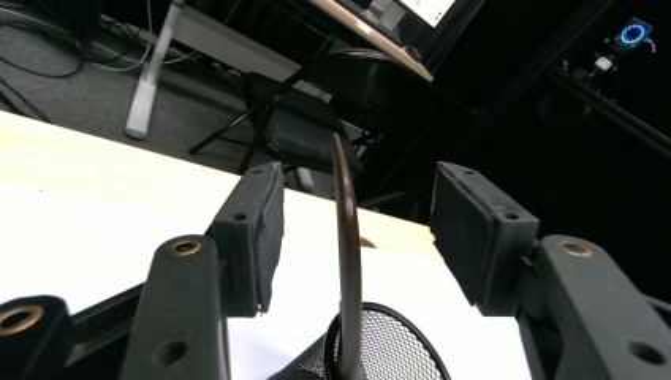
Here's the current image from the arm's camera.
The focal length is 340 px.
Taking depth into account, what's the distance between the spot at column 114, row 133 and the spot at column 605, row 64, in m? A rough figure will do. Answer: 1.62 m.
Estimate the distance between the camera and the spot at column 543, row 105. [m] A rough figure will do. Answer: 1.18 m.
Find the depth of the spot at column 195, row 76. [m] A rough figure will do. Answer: 1.78 m.
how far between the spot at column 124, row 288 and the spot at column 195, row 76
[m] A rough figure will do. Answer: 1.78 m.
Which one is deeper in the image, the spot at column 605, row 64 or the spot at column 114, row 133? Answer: The spot at column 114, row 133.
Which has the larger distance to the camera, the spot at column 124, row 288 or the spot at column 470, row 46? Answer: The spot at column 470, row 46.
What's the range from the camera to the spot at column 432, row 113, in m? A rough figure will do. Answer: 1.32 m.
